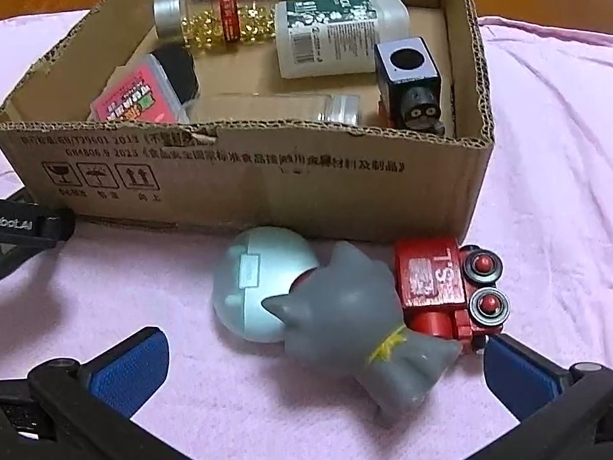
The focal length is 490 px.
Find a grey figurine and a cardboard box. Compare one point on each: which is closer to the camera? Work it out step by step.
Grey figurine: at (342, 317), depth ≈ 18.7 cm
Cardboard box: at (371, 184), depth ≈ 21.6 cm
Comparison: 18.7 < 21.6
Closer: grey figurine
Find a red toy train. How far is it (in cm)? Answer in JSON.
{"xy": [448, 294], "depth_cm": 21.1}
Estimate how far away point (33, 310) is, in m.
0.23
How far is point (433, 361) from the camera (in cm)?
17.9
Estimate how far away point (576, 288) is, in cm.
23.9
